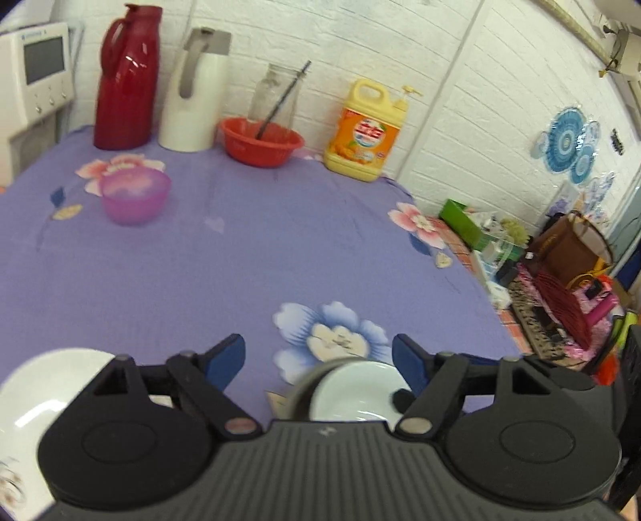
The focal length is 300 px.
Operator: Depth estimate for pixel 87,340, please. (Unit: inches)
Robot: 7.7
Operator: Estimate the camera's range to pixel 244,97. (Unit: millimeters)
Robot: 619
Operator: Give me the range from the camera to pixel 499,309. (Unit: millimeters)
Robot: 666
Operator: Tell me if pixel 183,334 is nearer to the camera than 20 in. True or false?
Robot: True.
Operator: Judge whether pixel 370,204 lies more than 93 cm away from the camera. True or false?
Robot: False.
